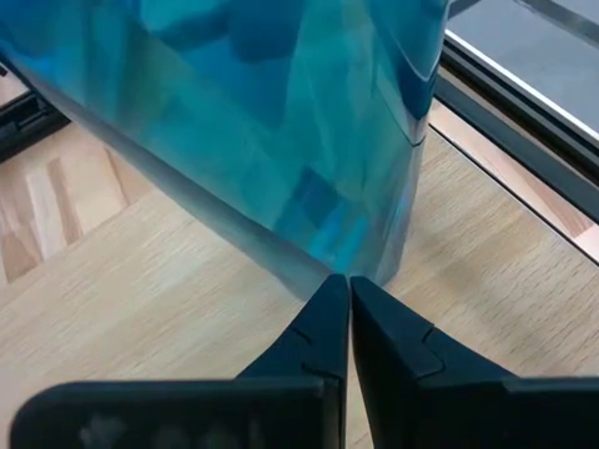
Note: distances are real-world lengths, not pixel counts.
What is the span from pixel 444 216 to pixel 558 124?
24.0 centimetres

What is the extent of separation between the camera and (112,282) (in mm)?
211

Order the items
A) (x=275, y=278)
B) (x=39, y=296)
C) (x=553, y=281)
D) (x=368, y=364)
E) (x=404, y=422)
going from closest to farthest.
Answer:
(x=404, y=422) → (x=368, y=364) → (x=553, y=281) → (x=275, y=278) → (x=39, y=296)

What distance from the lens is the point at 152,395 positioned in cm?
3.6

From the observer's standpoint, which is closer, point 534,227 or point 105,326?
point 534,227

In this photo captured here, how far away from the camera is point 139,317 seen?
198mm

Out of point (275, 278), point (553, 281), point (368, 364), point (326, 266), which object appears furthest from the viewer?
point (275, 278)

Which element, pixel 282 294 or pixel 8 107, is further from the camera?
pixel 8 107

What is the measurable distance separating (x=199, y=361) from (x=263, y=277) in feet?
0.151

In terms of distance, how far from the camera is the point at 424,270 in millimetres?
175

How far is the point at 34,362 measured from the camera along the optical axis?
200 mm

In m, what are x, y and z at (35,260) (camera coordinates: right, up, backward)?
(-0.267, -0.036, -0.422)

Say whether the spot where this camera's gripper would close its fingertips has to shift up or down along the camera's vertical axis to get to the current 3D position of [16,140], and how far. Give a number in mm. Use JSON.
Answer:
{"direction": "up", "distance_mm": 120}

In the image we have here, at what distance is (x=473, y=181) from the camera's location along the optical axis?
188mm

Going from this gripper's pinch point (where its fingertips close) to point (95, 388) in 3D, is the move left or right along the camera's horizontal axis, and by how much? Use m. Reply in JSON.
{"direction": "left", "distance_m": 0.033}

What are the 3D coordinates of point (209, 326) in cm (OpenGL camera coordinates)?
(-4.1, -4.6, -18.7)

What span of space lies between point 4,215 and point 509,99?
1.791 ft

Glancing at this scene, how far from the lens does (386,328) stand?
76 millimetres

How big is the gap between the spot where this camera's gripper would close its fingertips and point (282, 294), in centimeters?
8.2

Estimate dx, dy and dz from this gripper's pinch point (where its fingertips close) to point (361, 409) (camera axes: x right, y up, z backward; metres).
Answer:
(0.008, -0.053, -0.047)

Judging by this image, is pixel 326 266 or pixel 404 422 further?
pixel 326 266

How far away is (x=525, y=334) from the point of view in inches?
6.03

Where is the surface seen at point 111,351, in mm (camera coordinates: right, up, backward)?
(-87, -59, -193)

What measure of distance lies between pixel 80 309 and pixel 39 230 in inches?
11.41

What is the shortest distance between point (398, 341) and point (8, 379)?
208 mm

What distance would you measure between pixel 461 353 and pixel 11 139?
0.585 metres

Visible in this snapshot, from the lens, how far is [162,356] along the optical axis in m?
0.185
